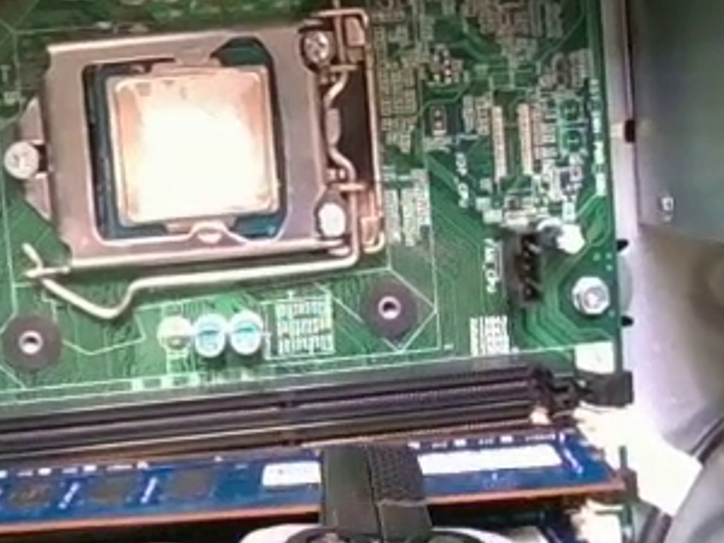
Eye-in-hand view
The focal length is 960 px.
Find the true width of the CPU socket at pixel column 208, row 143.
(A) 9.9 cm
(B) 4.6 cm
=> B
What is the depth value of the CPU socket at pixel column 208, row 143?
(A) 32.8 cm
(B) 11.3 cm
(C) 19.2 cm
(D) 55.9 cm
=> C
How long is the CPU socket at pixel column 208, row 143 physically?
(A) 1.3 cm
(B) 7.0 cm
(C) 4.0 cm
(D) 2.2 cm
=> B
